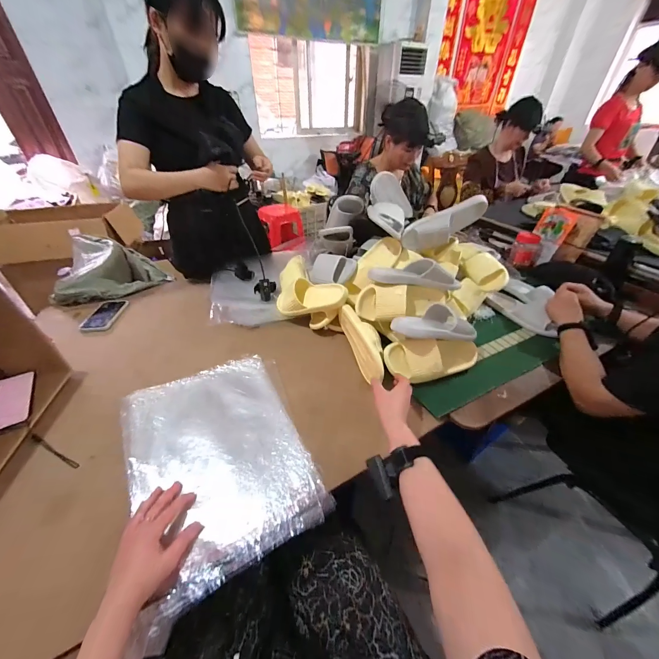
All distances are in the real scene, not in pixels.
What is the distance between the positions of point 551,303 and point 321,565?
0.994 meters

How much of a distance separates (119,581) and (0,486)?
353 millimetres

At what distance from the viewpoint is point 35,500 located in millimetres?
483

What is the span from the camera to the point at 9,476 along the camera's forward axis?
1.740ft

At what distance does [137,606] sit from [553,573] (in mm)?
1358

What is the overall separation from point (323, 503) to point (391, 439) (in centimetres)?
16.2

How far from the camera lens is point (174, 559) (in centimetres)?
41.8

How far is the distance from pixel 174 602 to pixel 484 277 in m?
1.079

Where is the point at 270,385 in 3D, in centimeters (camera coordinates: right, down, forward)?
(-14.6, 13.7, 69.5)

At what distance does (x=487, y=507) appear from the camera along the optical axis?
1.208m

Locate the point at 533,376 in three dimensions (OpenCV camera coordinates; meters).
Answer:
(0.546, 0.127, 0.758)

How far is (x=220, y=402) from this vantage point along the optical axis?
0.661m

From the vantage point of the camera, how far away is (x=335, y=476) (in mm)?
551

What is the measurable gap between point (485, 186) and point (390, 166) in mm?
923

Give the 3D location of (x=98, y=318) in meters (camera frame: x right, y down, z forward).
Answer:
(-0.744, -0.037, 0.913)

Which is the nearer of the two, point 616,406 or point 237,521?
point 237,521

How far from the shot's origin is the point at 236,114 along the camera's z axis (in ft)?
3.416

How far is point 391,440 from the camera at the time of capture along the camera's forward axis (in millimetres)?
500

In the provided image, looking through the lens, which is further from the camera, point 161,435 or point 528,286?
point 528,286

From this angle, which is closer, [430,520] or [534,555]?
[430,520]

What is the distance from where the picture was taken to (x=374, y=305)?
761mm

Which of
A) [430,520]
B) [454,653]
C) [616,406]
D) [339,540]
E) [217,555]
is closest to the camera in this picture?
[454,653]

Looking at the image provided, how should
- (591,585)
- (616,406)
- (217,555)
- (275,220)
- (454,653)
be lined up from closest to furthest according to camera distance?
(454,653)
(217,555)
(616,406)
(591,585)
(275,220)
